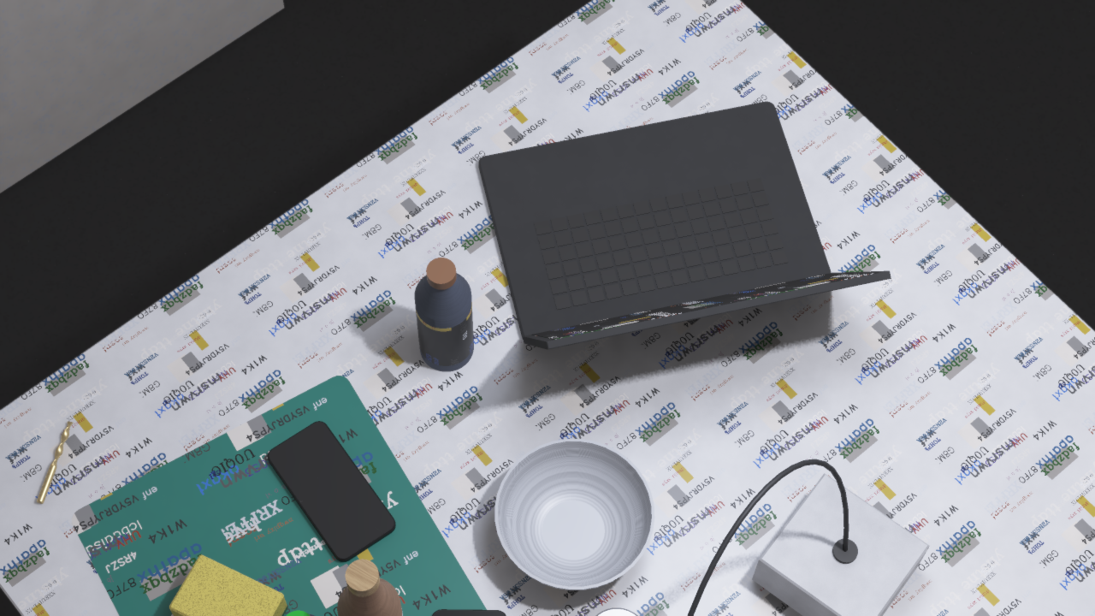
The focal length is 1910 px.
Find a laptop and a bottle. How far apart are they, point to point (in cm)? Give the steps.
Laptop: pixel (655, 227), depth ≈ 213.3 cm
Bottle: pixel (444, 316), depth ≈ 194.8 cm
Difference in the image plane ≈ 24.7 cm
Depth difference = 213.3 − 194.8 = 18.5 cm
Total distance = √(difference in the image plane² + depth difference²) = √(24.7² + 18.5²) = 30.9 cm
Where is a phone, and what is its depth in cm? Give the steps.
Pixel: (331, 491)
Edge pixels: (293, 435), (370, 546)
Size in the image = √((370 − 293)² + (546 − 435)²) = 135 px
Actual size ≈ 14.7 cm
Depth = focal length × actual size ÷ size in the image = 1910 × 14.7 ÷ 135 = 208.0 cm
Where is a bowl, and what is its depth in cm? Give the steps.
Pixel: (574, 514)
Edge pixels: (494, 514), (654, 514)
Size in the image = 654 − 494 = 160 px
Actual size ≈ 16.2 cm
Depth = focal length × actual size ÷ size in the image = 1910 × 16.2 ÷ 160 = 193.4 cm
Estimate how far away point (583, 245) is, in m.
2.119
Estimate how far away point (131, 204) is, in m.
3.146
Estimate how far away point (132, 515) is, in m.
1.983
